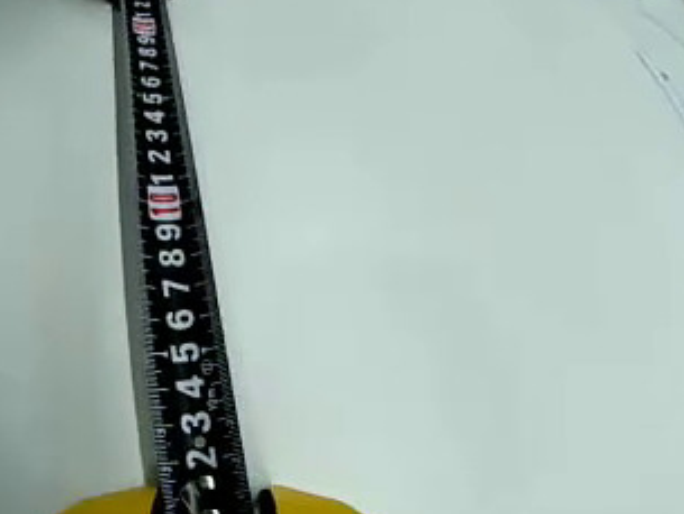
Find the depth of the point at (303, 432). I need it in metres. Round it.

0.14

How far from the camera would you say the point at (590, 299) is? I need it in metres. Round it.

0.20

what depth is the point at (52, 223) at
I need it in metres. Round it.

0.14

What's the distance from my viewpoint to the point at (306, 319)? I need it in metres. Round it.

0.15

